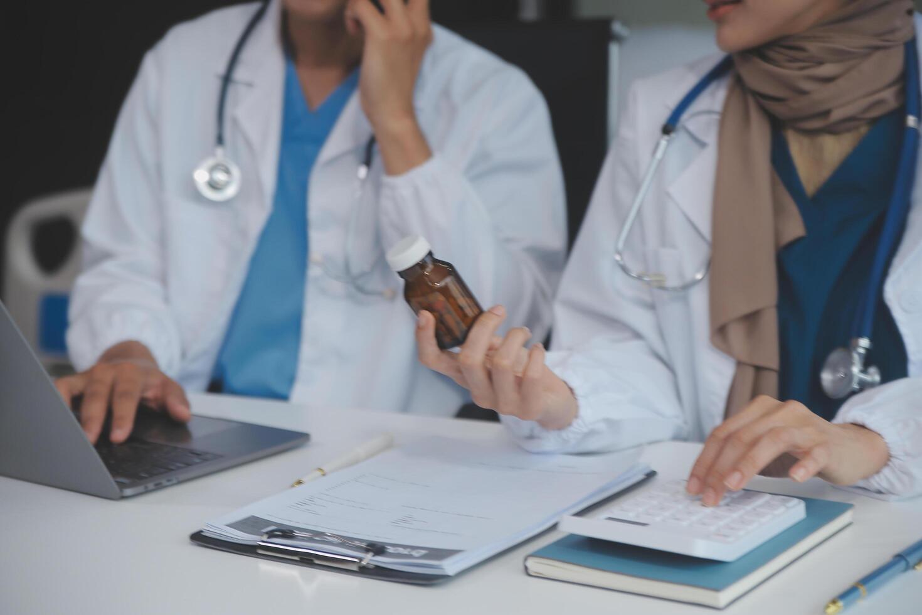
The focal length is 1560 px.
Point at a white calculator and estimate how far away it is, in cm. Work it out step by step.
Position in the image: (692, 521)
Endpoints: (559, 524), (804, 516)
Size in the image = √((804 - 559)² + (524 - 516)²) = 245 px
Actual size ≈ 15.7 cm
Depth = focal length × actual size / size in the image = 1560 × 15.7 / 245 = 100.0 cm
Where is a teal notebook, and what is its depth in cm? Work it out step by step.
Position in the image: (685, 567)
Endpoints: (533, 575), (851, 520)
Size in the image = √((851 - 533)² + (575 - 520)²) = 323 px
Actual size ≈ 20.0 cm
Depth = focal length × actual size / size in the image = 1560 × 20.0 / 323 = 96.6 cm
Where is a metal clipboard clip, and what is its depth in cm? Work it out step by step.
Position in the image: (317, 552)
Endpoints: (258, 541), (382, 553)
Size in the image = √((382 - 258)² + (553 - 541)²) = 125 px
Actual size ≈ 8.0 cm
Depth = focal length × actual size / size in the image = 1560 × 8.0 / 125 = 99.8 cm
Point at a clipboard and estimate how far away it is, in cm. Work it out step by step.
Position in the image: (362, 551)
Endpoints: (196, 544), (653, 474)
Size in the image = √((653 - 196)² + (544 - 474)²) = 462 px
Actual size ≈ 29.7 cm
Depth = focal length × actual size / size in the image = 1560 × 29.7 / 462 = 100.3 cm
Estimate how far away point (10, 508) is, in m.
1.140
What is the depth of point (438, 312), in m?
1.123
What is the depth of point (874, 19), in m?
1.377
